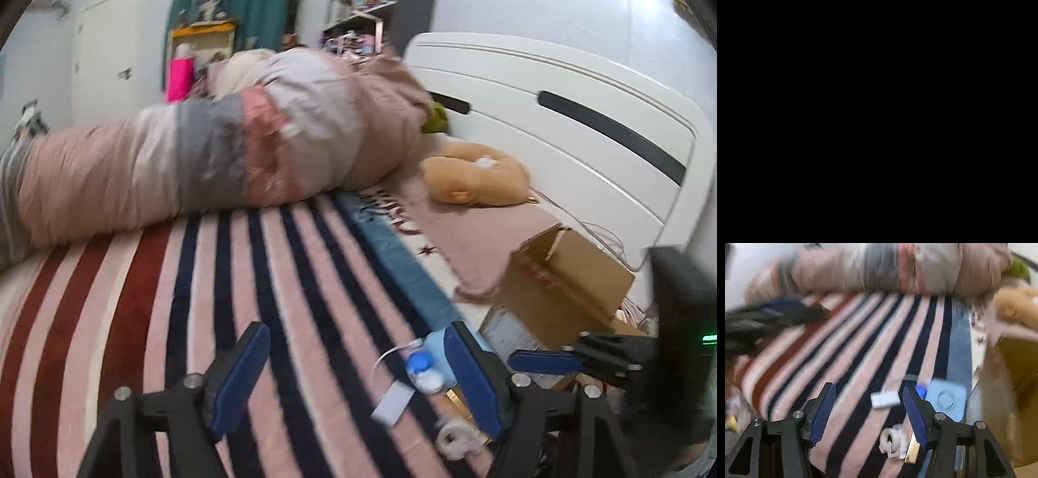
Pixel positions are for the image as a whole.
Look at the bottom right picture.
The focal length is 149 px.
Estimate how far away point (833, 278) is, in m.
0.640
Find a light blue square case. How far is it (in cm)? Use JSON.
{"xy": [946, 400], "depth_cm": 23.5}
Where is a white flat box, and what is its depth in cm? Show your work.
Location: (885, 399)
Edge pixels: (871, 401), (899, 397)
Size in pixels = √((899 - 871)² + (401 - 397)²) = 28 px
Real size ≈ 5.3 cm
Distance from the camera = focal length × real size / size in pixels = 149 × 5.3 / 28 = 28.2 cm
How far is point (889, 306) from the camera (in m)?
0.556
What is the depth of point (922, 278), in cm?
51.6
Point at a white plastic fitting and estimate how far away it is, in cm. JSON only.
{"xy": [892, 444], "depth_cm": 20.5}
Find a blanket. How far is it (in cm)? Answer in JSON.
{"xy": [868, 340], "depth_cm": 41.9}
